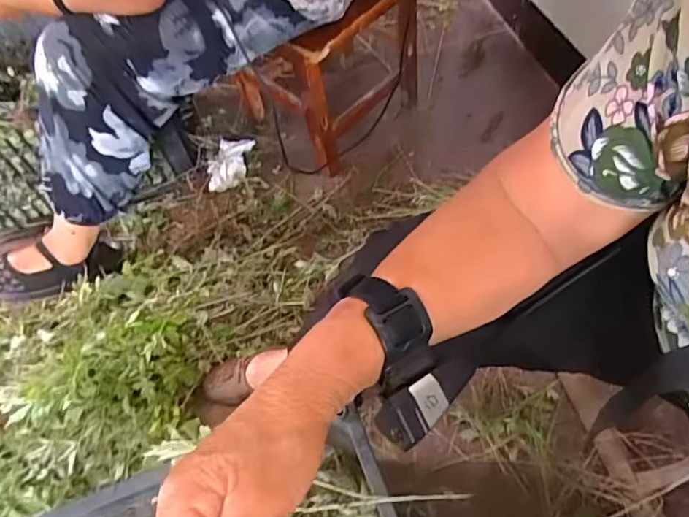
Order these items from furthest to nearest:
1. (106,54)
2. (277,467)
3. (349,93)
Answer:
(349,93)
(106,54)
(277,467)

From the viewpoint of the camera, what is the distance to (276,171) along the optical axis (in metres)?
1.132

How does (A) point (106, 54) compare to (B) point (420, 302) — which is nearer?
(B) point (420, 302)

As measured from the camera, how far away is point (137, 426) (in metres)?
0.814

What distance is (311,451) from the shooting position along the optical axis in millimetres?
265

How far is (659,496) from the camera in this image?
0.636m

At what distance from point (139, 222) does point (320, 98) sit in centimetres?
44.5

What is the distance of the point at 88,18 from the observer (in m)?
0.711

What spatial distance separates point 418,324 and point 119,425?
0.662 meters

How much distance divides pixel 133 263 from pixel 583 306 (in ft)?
2.635

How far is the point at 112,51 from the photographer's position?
0.725m

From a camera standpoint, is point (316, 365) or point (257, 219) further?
point (257, 219)

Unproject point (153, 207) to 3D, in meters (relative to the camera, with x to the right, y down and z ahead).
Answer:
(-0.392, -0.105, 1.109)

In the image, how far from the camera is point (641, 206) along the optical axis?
11.39 inches

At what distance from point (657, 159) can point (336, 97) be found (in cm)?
126.2

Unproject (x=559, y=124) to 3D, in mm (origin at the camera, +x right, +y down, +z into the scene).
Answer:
(124, -77, 292)

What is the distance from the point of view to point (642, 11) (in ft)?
0.798

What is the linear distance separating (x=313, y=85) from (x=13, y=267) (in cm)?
60.9

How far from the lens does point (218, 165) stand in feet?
3.566

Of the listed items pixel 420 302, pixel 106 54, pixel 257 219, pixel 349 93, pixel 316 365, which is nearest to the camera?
pixel 316 365

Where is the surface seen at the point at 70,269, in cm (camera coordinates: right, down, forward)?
(-49.0, 2.0, 97.7)

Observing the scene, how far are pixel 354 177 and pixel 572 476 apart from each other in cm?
68.0

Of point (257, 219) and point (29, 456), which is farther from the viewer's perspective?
point (257, 219)
